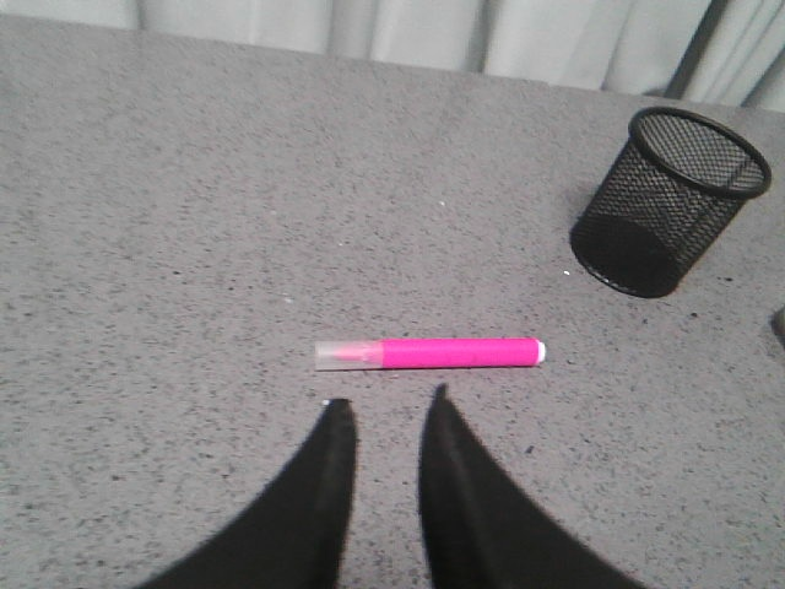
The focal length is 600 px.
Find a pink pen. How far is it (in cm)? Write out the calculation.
Pixel: (464, 352)
Edges: (315, 355), (544, 351)
Apparent size = sqrt((544 - 315)^2 + (355 - 351)^2) = 229 px
Physical size: about 13.0 cm
Distance from the camera = focal length * physical size / apparent size = 600 * 13.0 / 229 = 34.1 cm
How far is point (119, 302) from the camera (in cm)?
31.7
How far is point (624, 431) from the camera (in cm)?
33.3
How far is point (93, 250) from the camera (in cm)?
33.7
